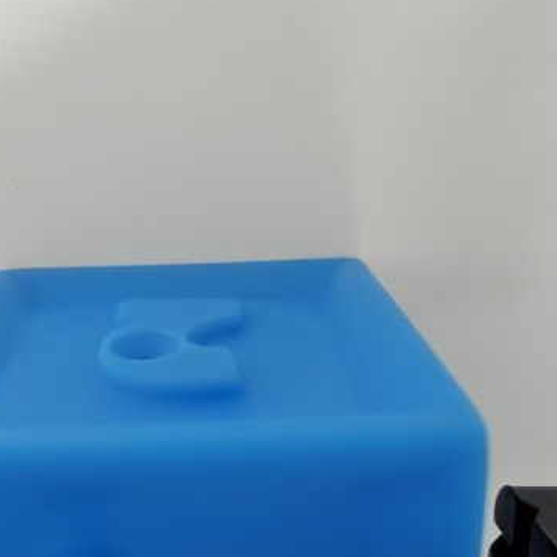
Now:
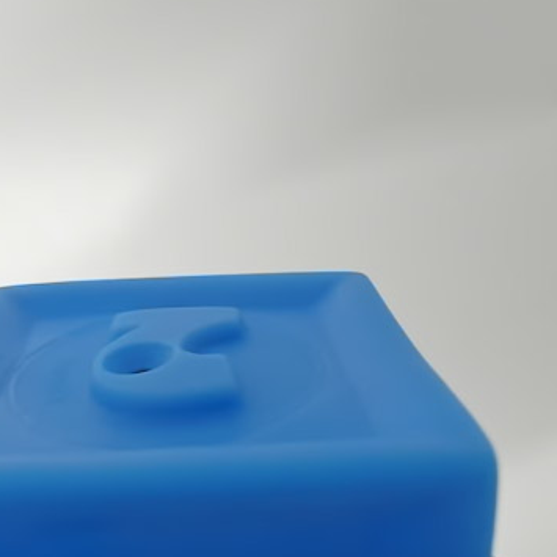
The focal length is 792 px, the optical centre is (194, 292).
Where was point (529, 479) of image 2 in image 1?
out of view
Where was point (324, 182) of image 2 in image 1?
[449, 330]
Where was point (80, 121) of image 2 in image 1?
out of view
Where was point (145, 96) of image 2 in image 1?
[76, 172]
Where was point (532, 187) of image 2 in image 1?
out of view
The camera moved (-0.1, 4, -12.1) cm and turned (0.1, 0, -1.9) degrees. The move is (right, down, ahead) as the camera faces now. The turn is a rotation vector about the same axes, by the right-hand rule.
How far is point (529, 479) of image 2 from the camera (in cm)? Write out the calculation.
In image 1: out of view, so can't triangulate
Depth: about 26.8 cm
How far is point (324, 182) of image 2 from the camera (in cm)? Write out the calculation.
In image 1: (449, 330)
Lens distortion: small
With the camera's turn undone = (449, 330) rotated by (-0.1, 0, 1.9) degrees = (448, 340)
Disparity in y = 340 - 182 = 158 px
Pixels from centre = 340 - 292 = 48 px
Depth = (focal length * move down - pixels from centre * move ahead) / disparity = (792 * 4 - 48 * (-12.1)) / 158 = (3168 - (-580.8)) / 158 = 3748.8 / 158 = 23.7 cm
